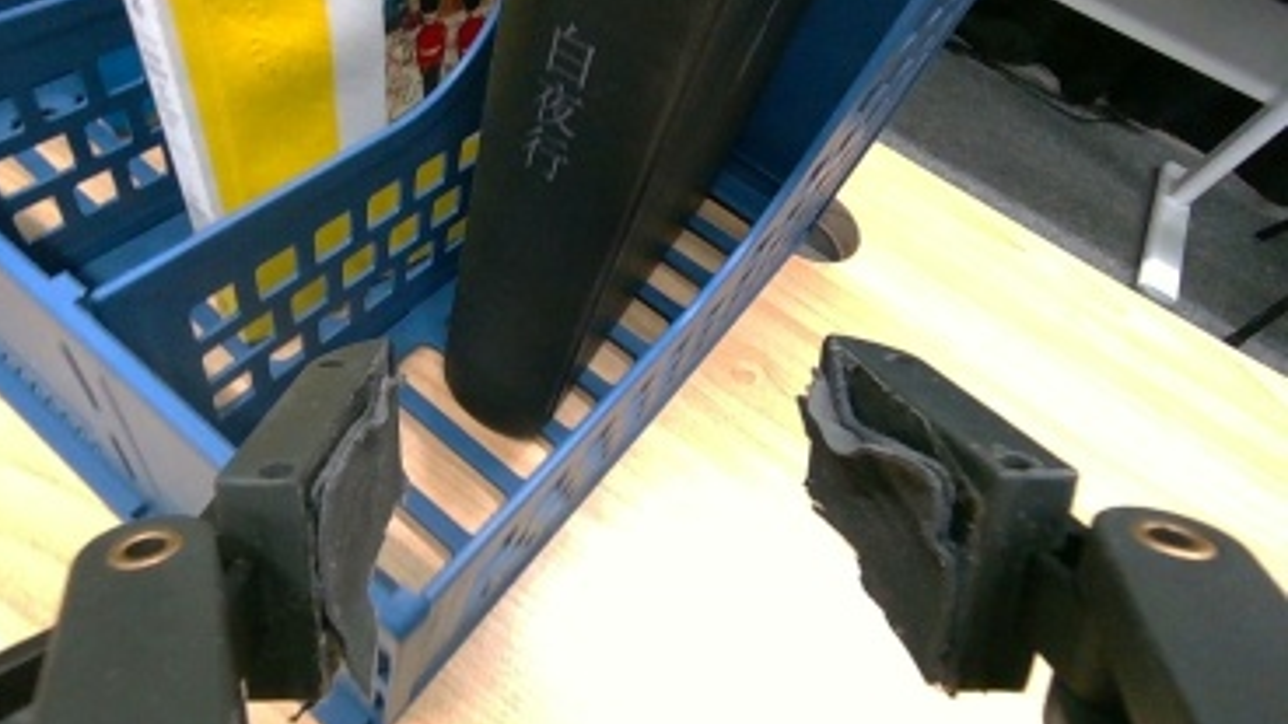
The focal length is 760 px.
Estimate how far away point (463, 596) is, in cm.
14.4
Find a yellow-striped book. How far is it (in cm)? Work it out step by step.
Position in the image: (250, 36)
Opposite edges: (147, 73), (383, 10)
Size in the image = √((383 − 147)² + (73 − 10)²) = 244 px
Actual size ≈ 5.9 cm
Distance from the camera = focal length × actual size / size in the image = 760 × 5.9 / 244 = 18.4 cm
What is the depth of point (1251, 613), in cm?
5.5
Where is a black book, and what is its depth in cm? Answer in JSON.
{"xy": [628, 127], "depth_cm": 14.2}
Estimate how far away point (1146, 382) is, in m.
0.319
